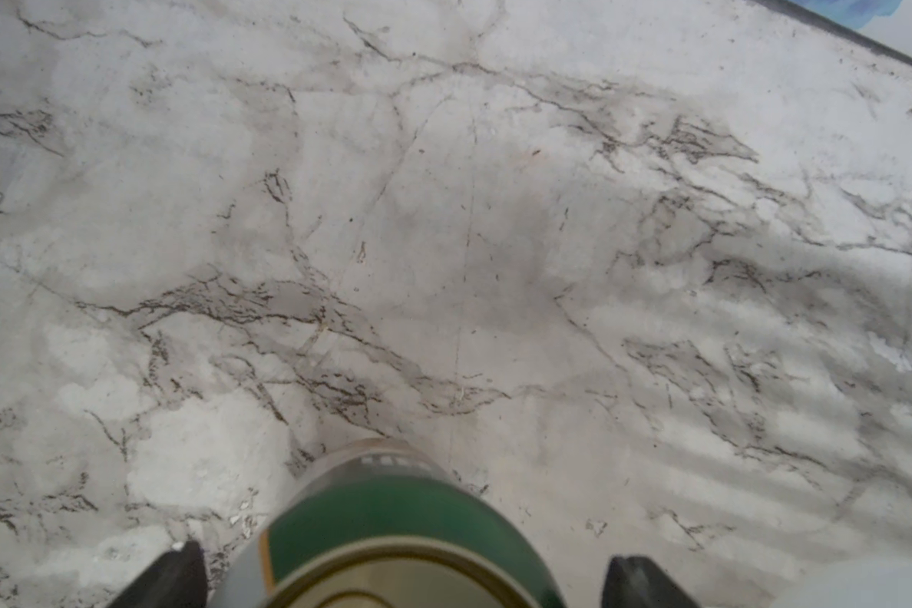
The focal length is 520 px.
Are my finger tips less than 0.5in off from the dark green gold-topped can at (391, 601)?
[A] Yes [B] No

B

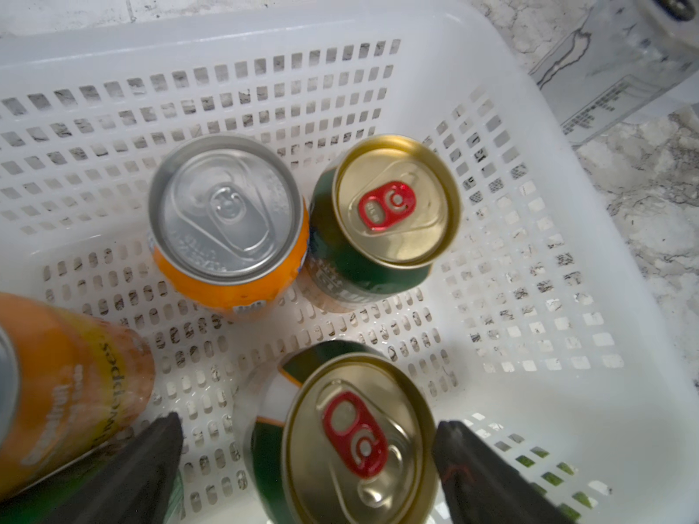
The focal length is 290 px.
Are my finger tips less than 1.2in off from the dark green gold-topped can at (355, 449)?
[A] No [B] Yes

B

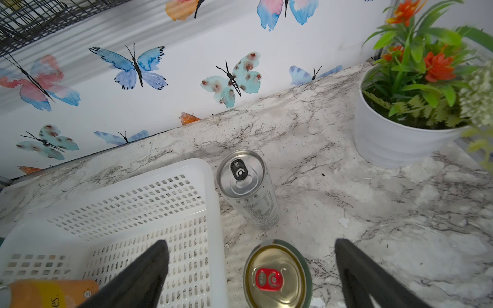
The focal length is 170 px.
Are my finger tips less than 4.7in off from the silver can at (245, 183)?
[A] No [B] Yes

B

